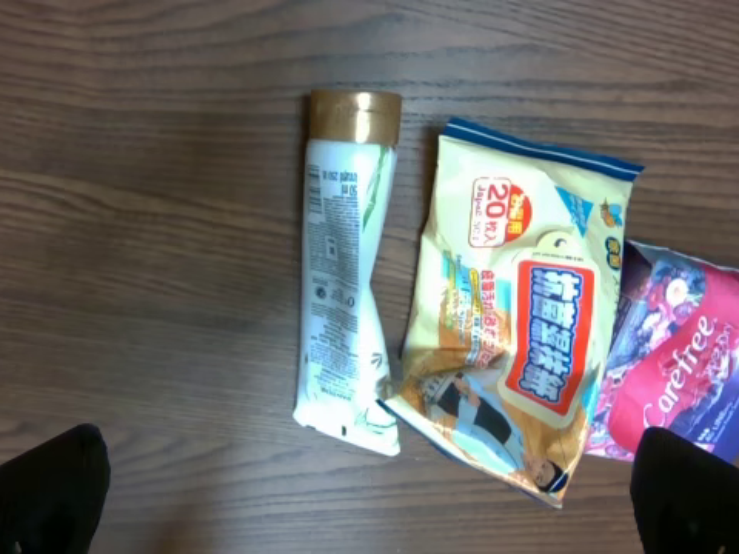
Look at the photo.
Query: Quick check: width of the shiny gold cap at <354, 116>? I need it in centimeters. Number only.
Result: 2.4
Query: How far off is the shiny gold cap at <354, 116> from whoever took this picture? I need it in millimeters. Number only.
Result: 245
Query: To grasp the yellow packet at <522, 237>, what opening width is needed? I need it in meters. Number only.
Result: 0.111
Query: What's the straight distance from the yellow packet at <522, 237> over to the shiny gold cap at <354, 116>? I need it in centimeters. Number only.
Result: 11.2
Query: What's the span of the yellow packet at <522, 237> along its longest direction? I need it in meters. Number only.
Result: 0.186
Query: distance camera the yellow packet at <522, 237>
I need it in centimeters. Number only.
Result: 27.5
